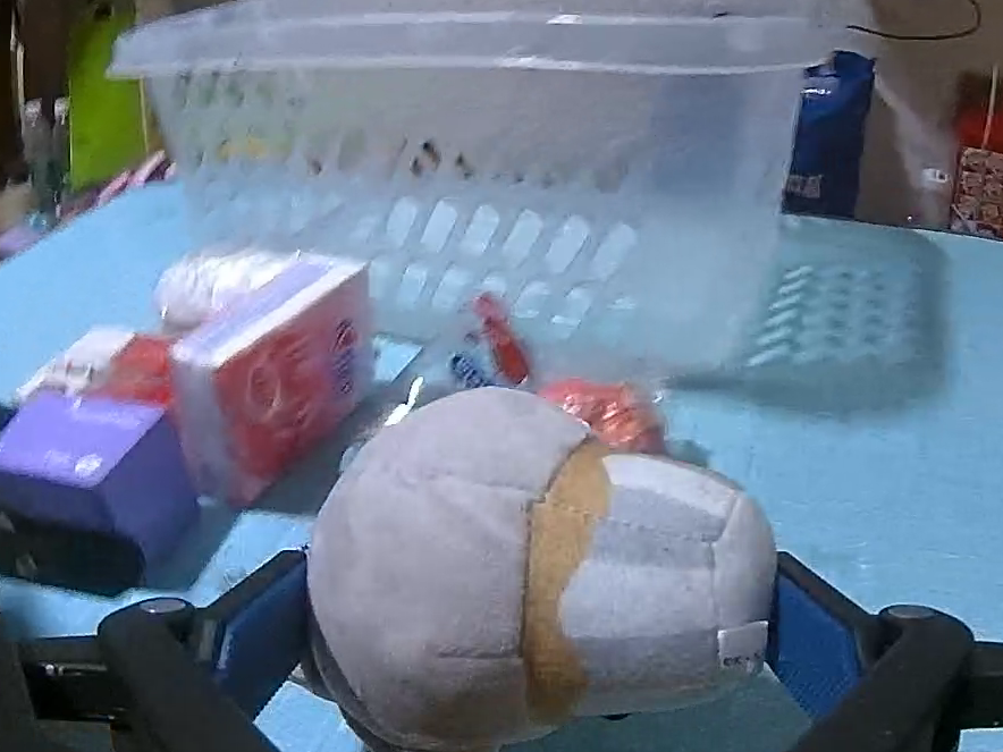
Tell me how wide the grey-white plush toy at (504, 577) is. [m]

0.064 m

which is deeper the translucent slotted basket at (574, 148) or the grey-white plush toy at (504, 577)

the translucent slotted basket

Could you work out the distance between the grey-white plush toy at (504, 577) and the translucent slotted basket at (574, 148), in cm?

17.9 cm

